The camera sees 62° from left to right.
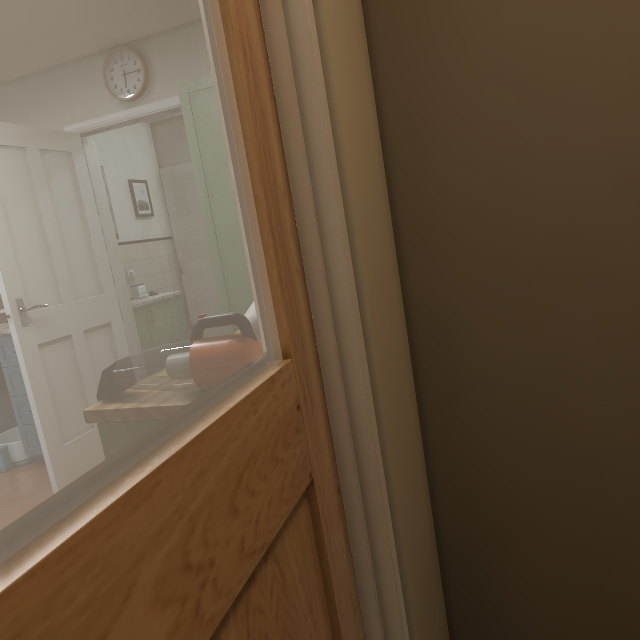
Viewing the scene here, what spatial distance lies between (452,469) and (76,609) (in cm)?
92.4

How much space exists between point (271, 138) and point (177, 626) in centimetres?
56.8

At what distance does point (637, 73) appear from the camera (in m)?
0.894

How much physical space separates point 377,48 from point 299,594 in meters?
0.930

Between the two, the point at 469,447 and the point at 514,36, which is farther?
the point at 469,447

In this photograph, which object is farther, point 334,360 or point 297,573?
point 334,360

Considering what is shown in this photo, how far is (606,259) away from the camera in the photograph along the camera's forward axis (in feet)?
3.170

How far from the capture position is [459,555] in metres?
1.173

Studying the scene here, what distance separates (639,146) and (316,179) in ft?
1.908

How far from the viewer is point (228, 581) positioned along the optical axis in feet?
1.648

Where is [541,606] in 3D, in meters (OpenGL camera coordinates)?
(0.472, -0.611, -1.141)

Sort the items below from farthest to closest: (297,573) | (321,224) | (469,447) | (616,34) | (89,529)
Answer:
(469,447)
(616,34)
(321,224)
(297,573)
(89,529)

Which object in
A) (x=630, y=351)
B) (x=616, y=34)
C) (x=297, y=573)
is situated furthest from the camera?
(x=630, y=351)

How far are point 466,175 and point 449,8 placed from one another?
0.293 m

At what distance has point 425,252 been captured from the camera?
105.9 centimetres

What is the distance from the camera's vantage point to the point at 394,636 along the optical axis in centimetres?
87.7

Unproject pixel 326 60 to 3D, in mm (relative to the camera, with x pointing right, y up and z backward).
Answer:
(9, 363, -749)

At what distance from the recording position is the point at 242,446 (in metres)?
0.555

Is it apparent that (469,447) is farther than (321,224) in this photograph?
Yes

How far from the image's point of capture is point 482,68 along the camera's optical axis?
961mm

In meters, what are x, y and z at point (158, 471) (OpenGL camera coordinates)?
(-0.127, -0.119, -0.421)

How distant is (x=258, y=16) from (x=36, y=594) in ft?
2.300

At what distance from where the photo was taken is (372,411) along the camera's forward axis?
2.698 ft
